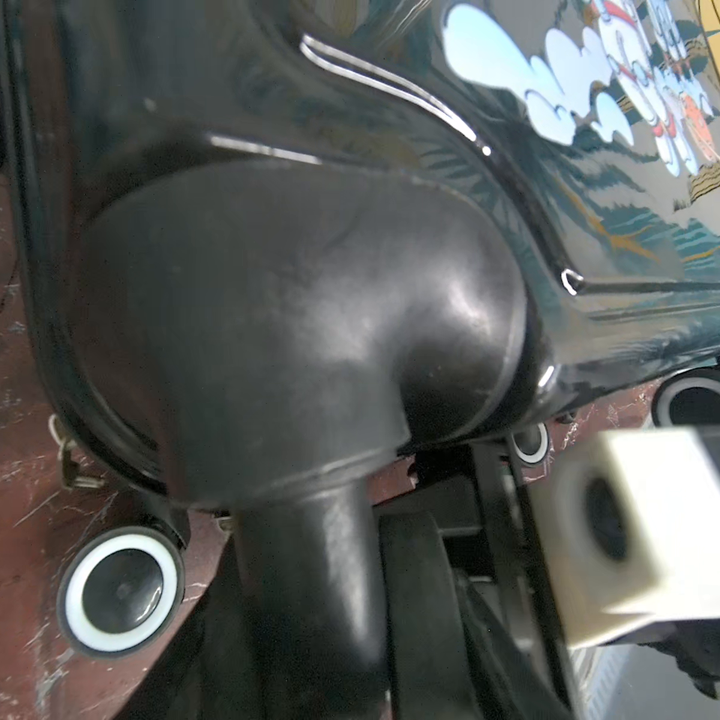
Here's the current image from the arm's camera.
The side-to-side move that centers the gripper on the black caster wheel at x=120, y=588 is 4.0 inches left.
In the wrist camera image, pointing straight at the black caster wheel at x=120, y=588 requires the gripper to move down.
